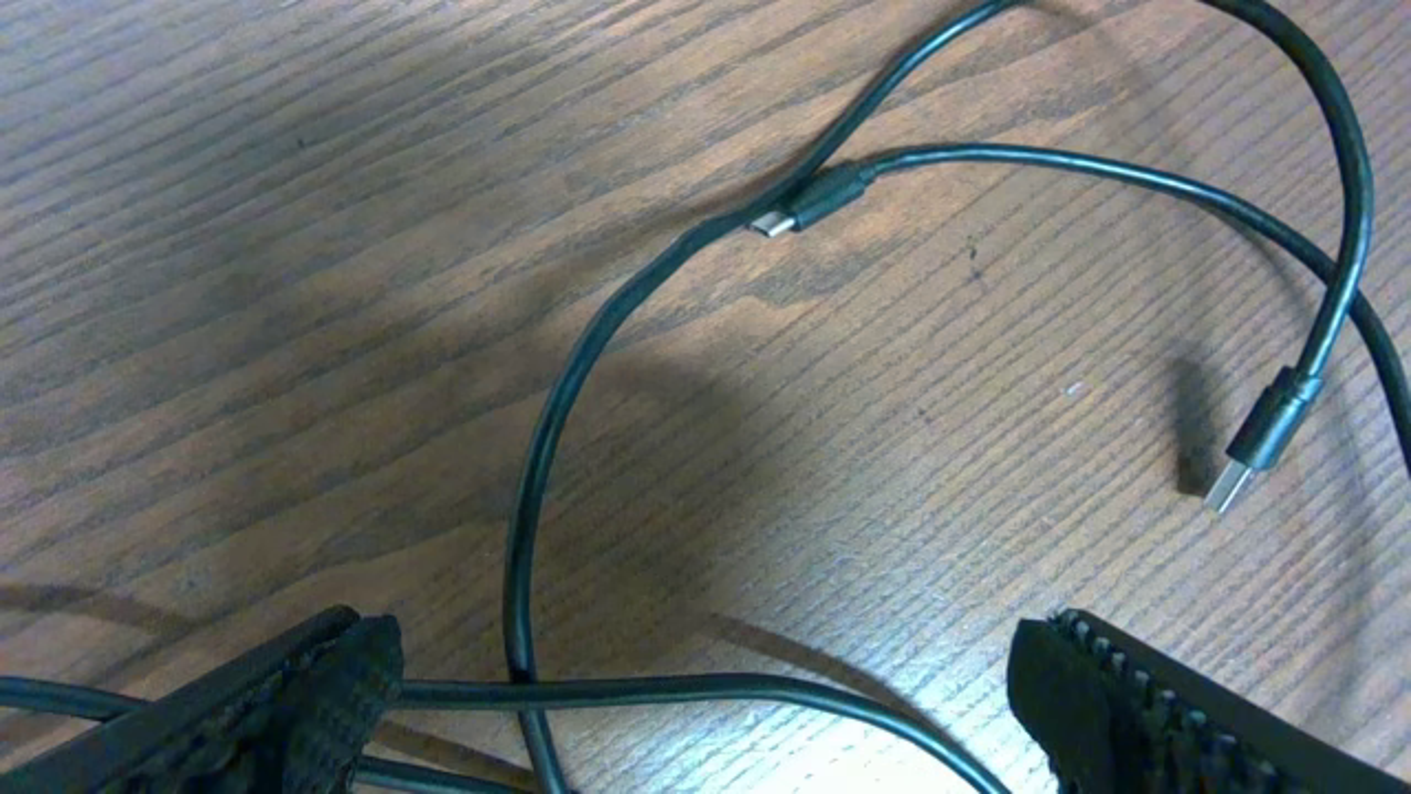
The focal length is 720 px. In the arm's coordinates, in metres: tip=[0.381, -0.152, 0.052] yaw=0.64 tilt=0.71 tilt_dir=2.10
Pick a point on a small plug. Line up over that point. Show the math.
Small plug: at (1257, 448)
Where the gripper would land: (678, 624)
Gap right in the image ~ 0.127 m
Gap up in the image ~ 0.038 m
Image right, in the arm's axes = (cos(yaw), sin(yaw)) = (cos(0.64), sin(0.64)) = (0.802, 0.597)
Image up, in the arm's axes = (-sin(yaw), cos(yaw)) = (-0.597, 0.802)
Move = gap right * image right + gap up * image up = 0.127 * (0.802, 0.597) + 0.038 * (-0.597, 0.802) = (0.079, 0.106) m
New position = tip + move = (0.381, -0.152) + (0.079, 0.106) = (0.460, -0.046) m
Length of the move = sqrt(0.079**2 + 0.106**2) = 0.132 m
Already lined up (within 0.02 m)? 0.132 >= 0.02, so no
